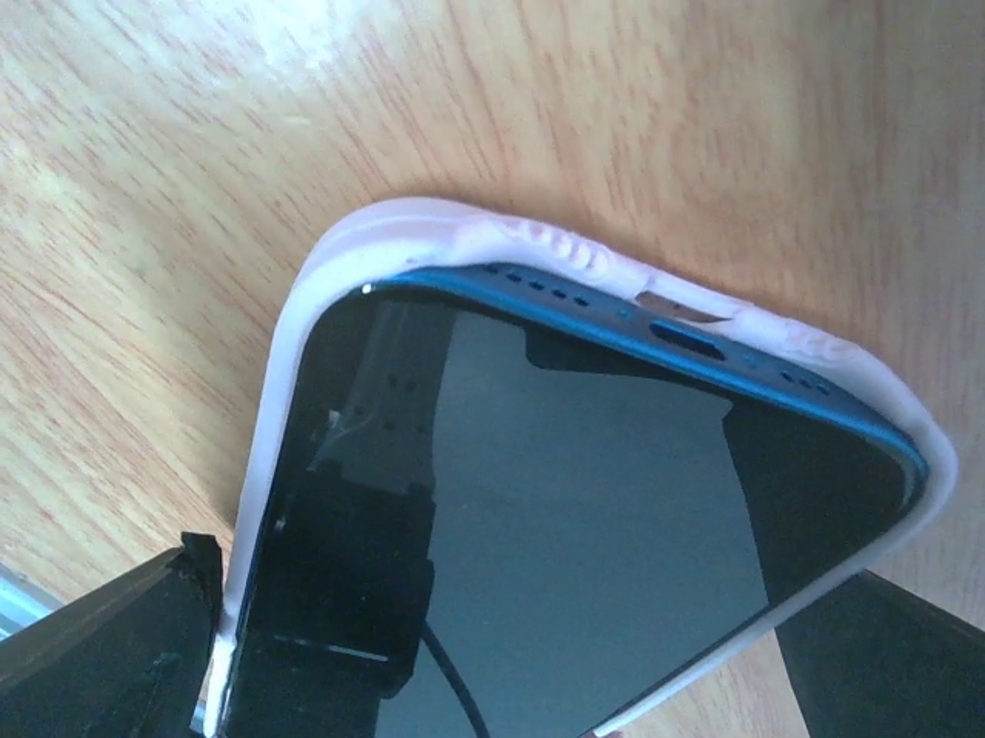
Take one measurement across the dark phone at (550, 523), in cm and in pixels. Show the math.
Physical size ≈ 6.7 cm
Endpoints: (279, 465), (813, 580)
Size in the image = √((813 - 279)² + (580 - 465)²) = 546 px
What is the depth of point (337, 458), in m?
0.069
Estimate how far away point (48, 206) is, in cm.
6.4
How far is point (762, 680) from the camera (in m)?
0.119
